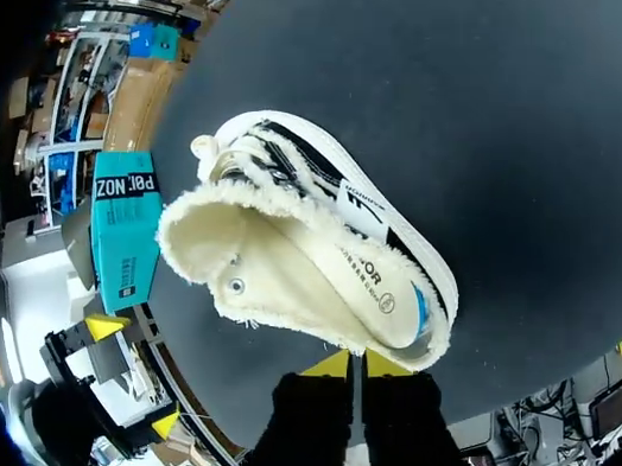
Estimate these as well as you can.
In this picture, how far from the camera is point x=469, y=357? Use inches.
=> 5.8 in.
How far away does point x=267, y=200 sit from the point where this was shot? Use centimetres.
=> 10.2 cm.
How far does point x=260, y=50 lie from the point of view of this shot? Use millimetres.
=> 247 mm.
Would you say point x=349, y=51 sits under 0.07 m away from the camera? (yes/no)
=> No.
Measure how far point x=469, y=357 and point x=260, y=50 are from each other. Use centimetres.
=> 39.0 cm.
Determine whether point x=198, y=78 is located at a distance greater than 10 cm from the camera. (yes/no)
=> Yes.
